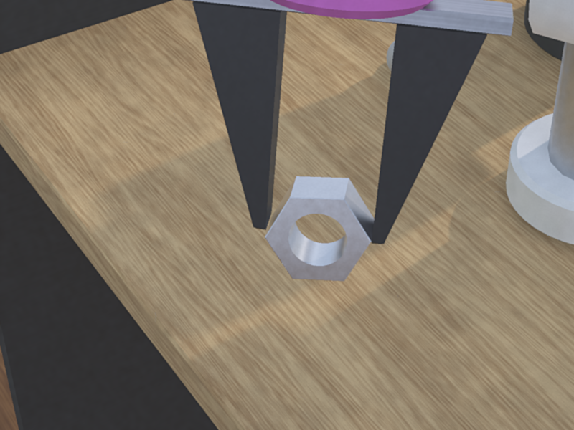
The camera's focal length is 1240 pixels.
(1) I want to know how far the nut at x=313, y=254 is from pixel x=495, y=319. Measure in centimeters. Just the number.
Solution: 35.6
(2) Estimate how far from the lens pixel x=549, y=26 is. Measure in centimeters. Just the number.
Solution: 75.6
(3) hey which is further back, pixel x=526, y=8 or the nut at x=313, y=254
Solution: pixel x=526, y=8
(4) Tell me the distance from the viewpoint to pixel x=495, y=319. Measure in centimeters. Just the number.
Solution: 77.1
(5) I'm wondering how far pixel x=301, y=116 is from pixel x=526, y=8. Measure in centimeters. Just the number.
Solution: 22.5
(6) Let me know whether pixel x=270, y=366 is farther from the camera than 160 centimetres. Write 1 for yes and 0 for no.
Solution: 0
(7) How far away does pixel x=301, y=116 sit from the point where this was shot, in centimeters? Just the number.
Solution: 93.9
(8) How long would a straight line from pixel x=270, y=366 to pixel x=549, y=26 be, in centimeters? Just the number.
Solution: 26.7
